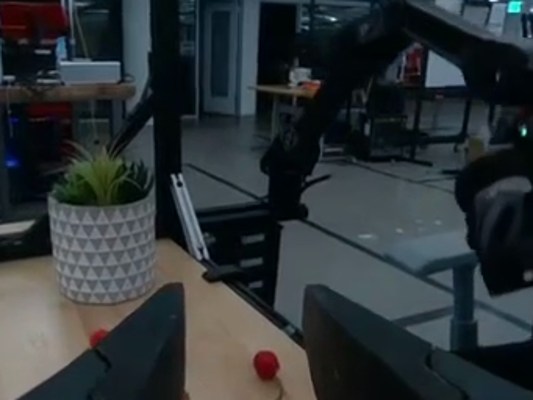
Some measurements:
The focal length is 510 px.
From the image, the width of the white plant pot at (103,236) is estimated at 126 mm.
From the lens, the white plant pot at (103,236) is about 597 mm away.
